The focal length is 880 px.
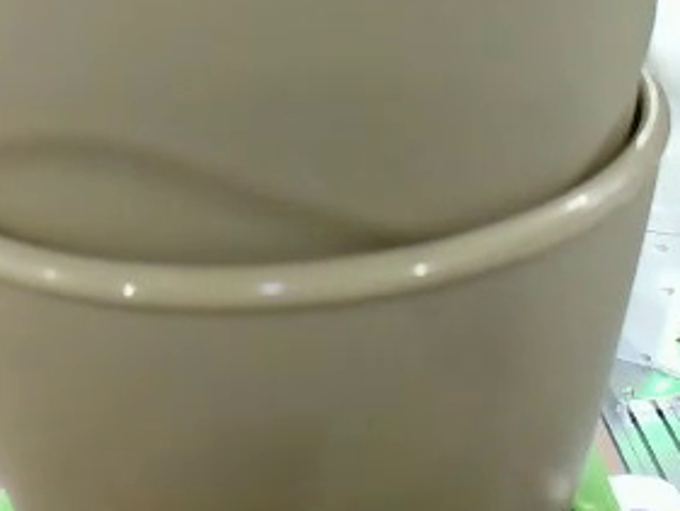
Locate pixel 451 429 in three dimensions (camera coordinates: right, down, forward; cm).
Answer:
(1.0, 1.6, 7.7)

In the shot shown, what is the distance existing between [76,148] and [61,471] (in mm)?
35

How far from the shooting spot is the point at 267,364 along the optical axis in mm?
69

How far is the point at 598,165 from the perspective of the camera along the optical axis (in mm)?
76

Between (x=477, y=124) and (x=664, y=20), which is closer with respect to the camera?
(x=477, y=124)

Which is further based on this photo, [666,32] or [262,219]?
[666,32]

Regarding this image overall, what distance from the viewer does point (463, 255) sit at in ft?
0.222

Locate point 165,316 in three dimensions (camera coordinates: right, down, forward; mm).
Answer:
(-13, 5, 66)

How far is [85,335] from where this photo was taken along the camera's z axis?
6.8 cm

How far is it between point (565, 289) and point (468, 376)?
0.011 meters

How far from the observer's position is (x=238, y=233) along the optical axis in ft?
0.217

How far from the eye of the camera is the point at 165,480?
3.04 inches

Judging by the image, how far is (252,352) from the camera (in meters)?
0.068

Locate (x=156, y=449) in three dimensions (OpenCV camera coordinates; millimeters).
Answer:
(-16, 17, 75)

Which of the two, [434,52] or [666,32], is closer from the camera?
[434,52]

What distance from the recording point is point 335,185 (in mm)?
65

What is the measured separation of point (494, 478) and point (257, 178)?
0.135ft

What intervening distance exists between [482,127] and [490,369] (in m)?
0.022

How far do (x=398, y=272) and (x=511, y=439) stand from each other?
0.026 meters

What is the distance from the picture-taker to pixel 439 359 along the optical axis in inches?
2.84
